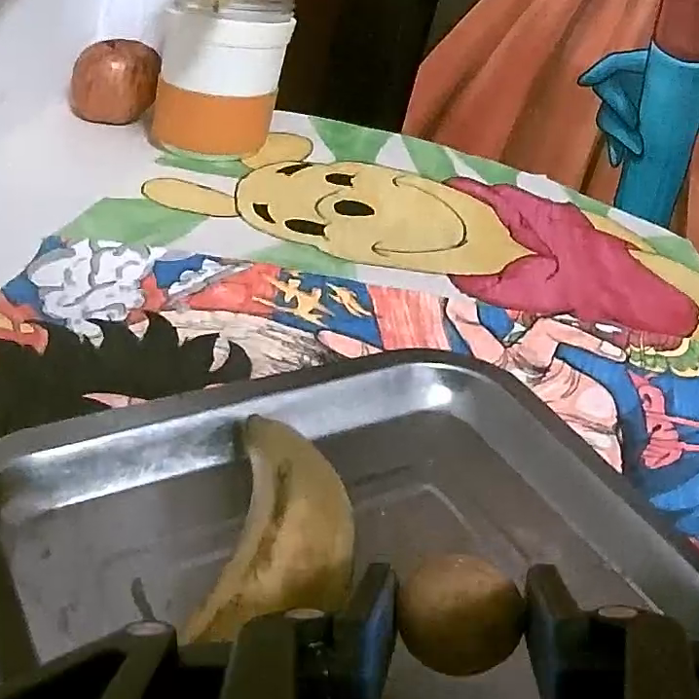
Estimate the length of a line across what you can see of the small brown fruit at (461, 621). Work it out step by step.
Real size: about 2.5 cm
Opposite edges: (458, 677), (465, 555)
Apparent size = sqrt((465 - 458)^2 + (677 - 555)^2) = 122 px
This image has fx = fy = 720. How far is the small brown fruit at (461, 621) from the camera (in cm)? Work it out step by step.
Distance from the camera = focal length * real size / apparent size = 720 * 2.5 / 122 = 14.8 cm
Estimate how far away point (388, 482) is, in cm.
22.9
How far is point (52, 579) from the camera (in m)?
0.164
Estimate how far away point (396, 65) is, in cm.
67.4
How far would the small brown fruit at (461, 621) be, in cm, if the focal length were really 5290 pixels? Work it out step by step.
Distance from the camera = focal length * real size / apparent size = 5290 * 2.5 / 122 = 108.4 cm
